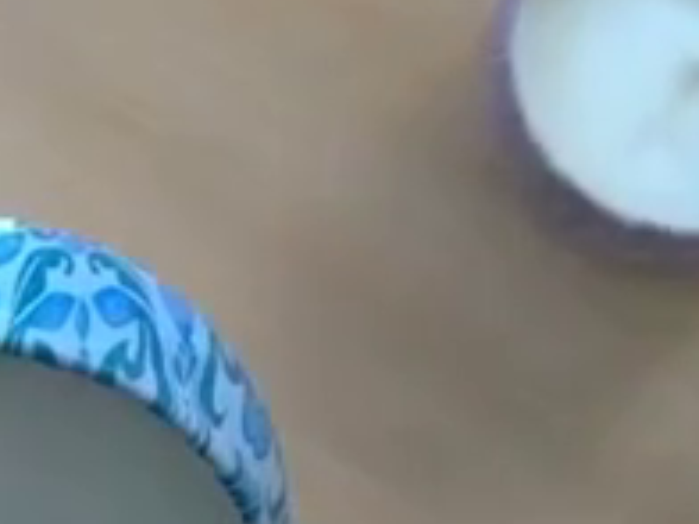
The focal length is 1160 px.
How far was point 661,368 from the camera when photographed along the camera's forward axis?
0.204 meters

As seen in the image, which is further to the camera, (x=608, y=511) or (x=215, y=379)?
(x=608, y=511)

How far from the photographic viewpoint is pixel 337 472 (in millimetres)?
205

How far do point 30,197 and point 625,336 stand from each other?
0.110 meters

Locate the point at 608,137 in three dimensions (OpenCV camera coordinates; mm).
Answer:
(36, -17, 176)

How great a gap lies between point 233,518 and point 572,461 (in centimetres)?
10.8

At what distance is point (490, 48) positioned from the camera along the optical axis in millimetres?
214

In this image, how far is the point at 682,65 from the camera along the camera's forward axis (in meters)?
0.179

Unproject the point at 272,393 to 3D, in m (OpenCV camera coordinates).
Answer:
(-0.014, 0.024, 0.207)

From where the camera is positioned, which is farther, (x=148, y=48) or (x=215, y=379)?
(x=148, y=48)

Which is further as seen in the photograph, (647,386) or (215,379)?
(647,386)

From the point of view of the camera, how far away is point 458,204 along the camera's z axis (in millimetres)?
210

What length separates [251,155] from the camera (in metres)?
0.214

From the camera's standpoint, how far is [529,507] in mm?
202

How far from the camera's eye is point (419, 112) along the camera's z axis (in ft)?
0.700

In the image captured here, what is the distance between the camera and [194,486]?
0.107m

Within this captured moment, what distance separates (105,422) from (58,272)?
1.6 centimetres

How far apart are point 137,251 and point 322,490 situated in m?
0.056

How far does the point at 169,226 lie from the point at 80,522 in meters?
0.108

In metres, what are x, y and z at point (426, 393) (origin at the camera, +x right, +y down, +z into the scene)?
(0.013, 0.023, 0.206)

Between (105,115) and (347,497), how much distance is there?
8.4 centimetres
